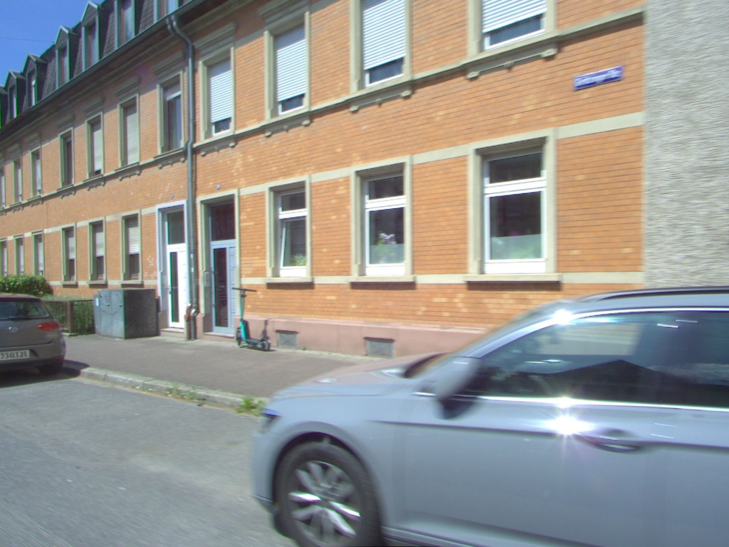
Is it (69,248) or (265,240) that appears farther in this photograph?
(69,248)

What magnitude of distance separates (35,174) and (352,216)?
1752 centimetres

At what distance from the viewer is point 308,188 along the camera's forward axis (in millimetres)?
9142

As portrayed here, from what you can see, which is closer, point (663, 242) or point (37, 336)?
point (663, 242)

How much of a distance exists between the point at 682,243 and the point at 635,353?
10.6 feet

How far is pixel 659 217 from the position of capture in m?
5.40

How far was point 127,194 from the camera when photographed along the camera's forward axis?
14.1 m

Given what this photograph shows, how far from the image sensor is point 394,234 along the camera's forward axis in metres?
8.71

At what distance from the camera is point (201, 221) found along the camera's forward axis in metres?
11.4

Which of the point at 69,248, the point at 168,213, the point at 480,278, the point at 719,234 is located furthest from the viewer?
the point at 69,248

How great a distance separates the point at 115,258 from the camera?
14.6 metres

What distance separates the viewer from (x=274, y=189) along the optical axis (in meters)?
9.78

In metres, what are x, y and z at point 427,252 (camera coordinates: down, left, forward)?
(-0.34, -1.06, 7.47)

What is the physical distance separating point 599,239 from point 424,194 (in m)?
2.84

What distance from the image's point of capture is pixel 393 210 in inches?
321

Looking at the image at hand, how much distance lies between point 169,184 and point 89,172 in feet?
17.3

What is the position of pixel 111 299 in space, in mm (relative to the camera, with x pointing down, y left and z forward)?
(679, 6806, 12522)

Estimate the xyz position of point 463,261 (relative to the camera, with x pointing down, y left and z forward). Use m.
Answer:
(-0.18, -1.57, 7.05)

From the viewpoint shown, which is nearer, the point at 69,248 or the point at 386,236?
the point at 386,236

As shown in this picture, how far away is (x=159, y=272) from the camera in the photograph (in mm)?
12808

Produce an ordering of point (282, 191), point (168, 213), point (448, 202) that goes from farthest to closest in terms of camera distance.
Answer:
1. point (168, 213)
2. point (282, 191)
3. point (448, 202)

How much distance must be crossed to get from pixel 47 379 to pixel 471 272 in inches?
296

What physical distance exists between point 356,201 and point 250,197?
310 centimetres
